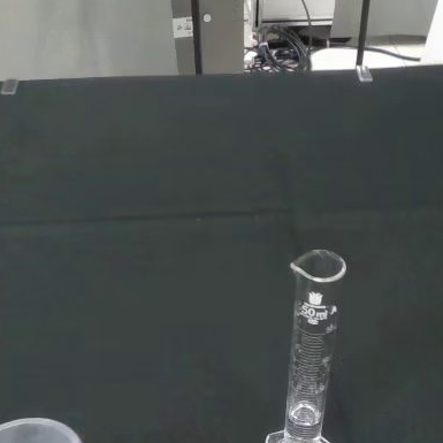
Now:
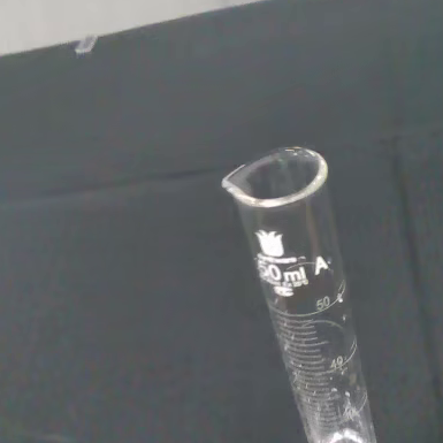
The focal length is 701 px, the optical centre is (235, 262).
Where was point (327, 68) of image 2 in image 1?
[229, 144]
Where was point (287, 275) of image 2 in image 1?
[317, 314]
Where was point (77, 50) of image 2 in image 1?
[2, 91]
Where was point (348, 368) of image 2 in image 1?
[328, 363]
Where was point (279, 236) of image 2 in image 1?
[321, 295]
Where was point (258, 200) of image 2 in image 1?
[311, 277]
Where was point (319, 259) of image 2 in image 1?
[334, 307]
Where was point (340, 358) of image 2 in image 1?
[326, 358]
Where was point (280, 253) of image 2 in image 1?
[318, 303]
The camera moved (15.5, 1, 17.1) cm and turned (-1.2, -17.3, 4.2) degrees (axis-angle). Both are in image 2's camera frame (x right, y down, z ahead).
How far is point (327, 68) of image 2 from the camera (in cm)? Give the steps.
Same point in image 1: (229, 144)
Lens distortion: small
With the camera's turn undone = (229, 144) rotated by (1.2, 17.3, -4.2) degrees = (437, 116)
Disparity in x = 437 - 327 = 110 px
Pixels from centre = 437 - 235 = 202 px
Depth = (focal length * move right - pixels from centre * move ahead) / disparity = (701 * 15.5 - 202 * 17.1) / 110 = (10865.5 - 3454.2) / 110 = 7411.3 / 110 = 67.4 cm
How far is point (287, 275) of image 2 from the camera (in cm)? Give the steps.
Same point in image 1: (317, 314)
Lens distortion: small
With the camera's turn undone = (317, 314) rotated by (1.2, 17.3, -4.2) degrees = (550, 288)
Disparity in x = 550 - 287 = 263 px
Pixels from centre = 550 - 235 = 315 px
Depth = (focal length * move right - pixels from centre * move ahead) / disparity = (701 * 15.5 - 315 * 17.1) / 263 = (10865.5 - 5386.5) / 263 = 5479 / 263 = 20.8 cm
